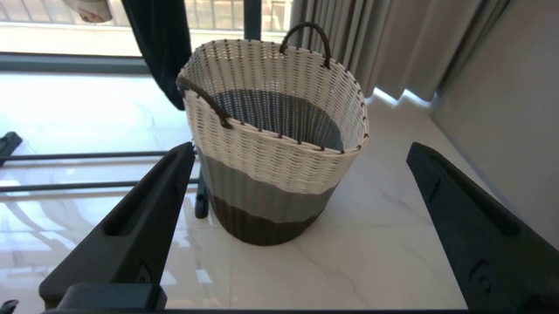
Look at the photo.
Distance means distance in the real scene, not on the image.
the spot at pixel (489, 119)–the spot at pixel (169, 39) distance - 120.5 centimetres
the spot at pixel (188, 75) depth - 66.8 centimetres
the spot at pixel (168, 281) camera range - 75.6 centimetres
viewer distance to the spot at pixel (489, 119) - 112.3 centimetres
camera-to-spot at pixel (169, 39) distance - 61.4 centimetres
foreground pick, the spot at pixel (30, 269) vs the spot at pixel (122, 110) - the spot at pixel (30, 269)
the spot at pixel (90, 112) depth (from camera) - 121.7 centimetres
